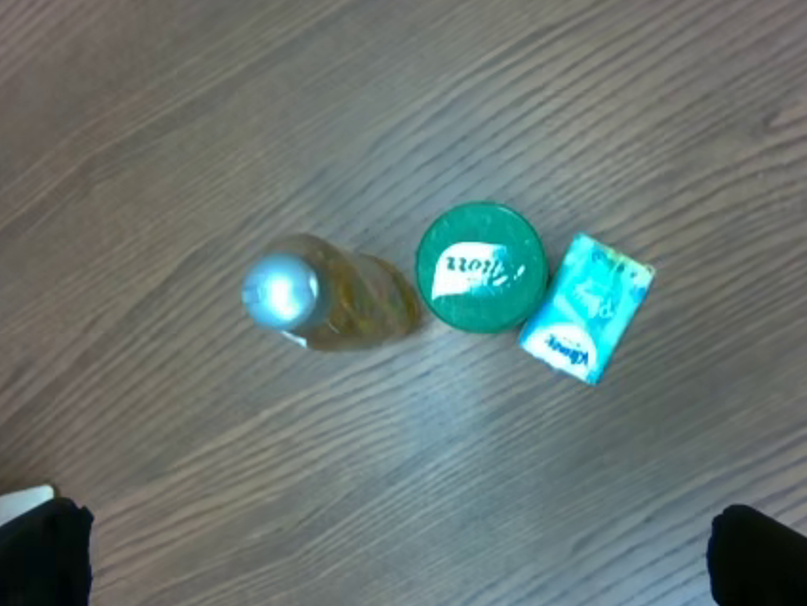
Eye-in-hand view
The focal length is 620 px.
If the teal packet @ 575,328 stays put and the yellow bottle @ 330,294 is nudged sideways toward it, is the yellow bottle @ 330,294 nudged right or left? right
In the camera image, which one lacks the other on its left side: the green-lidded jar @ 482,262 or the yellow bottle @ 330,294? the yellow bottle
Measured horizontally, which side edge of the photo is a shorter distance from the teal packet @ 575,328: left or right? right
